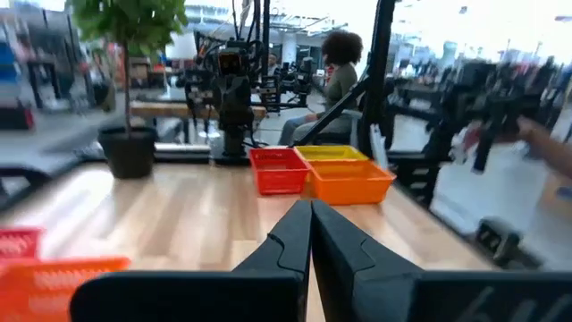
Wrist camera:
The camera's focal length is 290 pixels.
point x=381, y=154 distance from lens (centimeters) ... 77
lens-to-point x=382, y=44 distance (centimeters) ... 73
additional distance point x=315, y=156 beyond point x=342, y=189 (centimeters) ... 19
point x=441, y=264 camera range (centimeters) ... 41
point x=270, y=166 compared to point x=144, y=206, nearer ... point x=144, y=206
